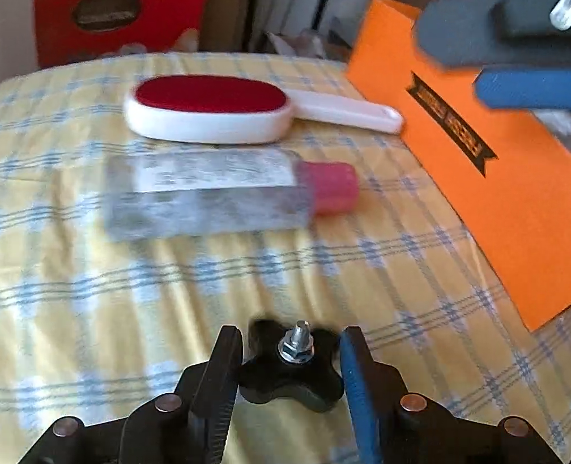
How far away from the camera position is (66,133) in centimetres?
19.1

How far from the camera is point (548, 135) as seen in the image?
0.140 m

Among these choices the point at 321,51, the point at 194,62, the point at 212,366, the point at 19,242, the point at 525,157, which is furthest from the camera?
the point at 321,51

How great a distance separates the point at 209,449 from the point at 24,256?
0.431 ft

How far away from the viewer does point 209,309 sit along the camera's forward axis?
140mm

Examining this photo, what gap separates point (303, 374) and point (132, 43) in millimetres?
582

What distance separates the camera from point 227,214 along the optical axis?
15.1 centimetres

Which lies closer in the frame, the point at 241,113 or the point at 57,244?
the point at 57,244

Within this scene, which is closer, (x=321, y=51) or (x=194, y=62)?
(x=194, y=62)

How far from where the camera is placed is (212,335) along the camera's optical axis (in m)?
0.133

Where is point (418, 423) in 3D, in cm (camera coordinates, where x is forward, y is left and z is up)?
(6.8, -3.0, -4.4)

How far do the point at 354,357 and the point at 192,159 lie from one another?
0.105 m

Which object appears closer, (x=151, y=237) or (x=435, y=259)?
(x=151, y=237)

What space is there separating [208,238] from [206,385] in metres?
0.089

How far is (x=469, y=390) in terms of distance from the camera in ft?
0.453

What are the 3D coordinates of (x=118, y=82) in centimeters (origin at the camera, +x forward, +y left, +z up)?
(23.8, 13.2, 12.0)

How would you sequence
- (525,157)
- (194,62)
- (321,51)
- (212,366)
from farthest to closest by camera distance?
(321,51) → (194,62) → (525,157) → (212,366)

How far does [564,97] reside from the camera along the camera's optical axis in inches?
3.81

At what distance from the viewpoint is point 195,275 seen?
14.9 centimetres

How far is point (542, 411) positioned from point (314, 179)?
178mm

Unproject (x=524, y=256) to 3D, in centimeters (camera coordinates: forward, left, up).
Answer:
(17.1, -14.0, -1.3)

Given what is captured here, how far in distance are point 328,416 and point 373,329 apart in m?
0.047

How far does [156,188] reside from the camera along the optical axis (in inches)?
5.32
